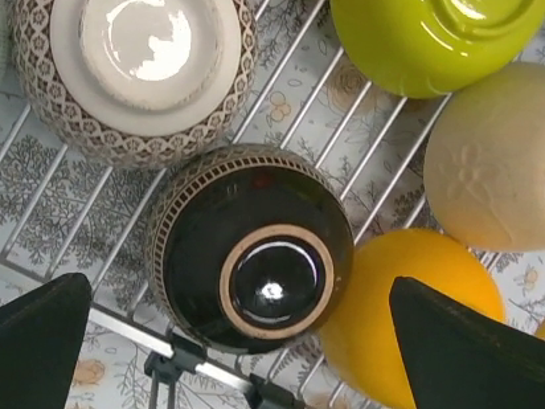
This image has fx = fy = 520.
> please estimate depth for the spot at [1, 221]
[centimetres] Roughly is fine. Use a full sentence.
Measured from the camera, the spot at [1, 221] is 28 cm away.
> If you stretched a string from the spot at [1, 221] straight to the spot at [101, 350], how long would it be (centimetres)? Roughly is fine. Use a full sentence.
In the real scene, the spot at [1, 221] and the spot at [101, 350] are separated by 10 cm, point to point.
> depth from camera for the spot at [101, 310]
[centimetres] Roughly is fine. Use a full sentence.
From the lens, the spot at [101, 310] is about 25 cm away.
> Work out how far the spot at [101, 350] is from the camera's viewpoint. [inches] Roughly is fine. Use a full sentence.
The spot at [101, 350] sits 12 in from the camera.
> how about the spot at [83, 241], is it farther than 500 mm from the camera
No
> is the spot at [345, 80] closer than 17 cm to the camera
No
